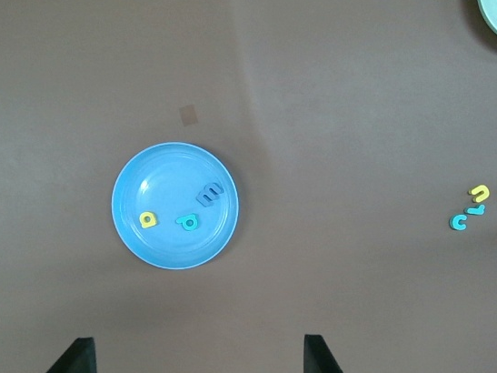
<question>How wide is the blue plate seen at (175, 200), so I know how far to open the claw?</question>
<answer>19.7 cm.</answer>
<question>What's the depth of the blue plate seen at (175, 200) in this frame?</question>
<answer>56.6 cm.</answer>
